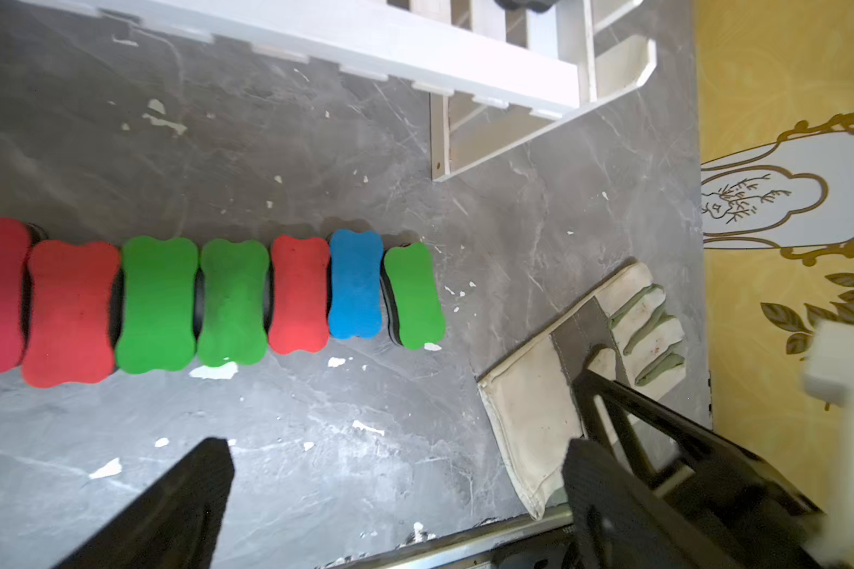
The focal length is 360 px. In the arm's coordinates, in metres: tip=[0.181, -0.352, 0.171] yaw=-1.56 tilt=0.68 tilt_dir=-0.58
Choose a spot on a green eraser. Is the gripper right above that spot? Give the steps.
Green eraser: pixel (236, 263)
Going straight down, the gripper lands at: (290, 353)
Error right in the picture ≈ -0.036 m
Error up in the picture ≈ 0.055 m
Picture right, in the arm's axes = (cos(yaw), sin(yaw)) = (cos(-1.56), sin(-1.56)) = (0.011, -1.000)
Picture up, in the arm's axes = (-sin(yaw), cos(yaw)) = (1.000, 0.011)
Move = error right · picture right + error up · picture up = -0.036 · (0.011, -1.000) + 0.055 · (1.000, 0.011) = (0.055, 0.037) m
Goal = tip + move = (0.181, -0.352) + (0.055, 0.037) = (0.236, -0.315) m
Distance to move = √(0.055² + 0.037²) = 0.066 m
Lined up (within 0.02 m)? 0.066 ≥ 0.02, so no
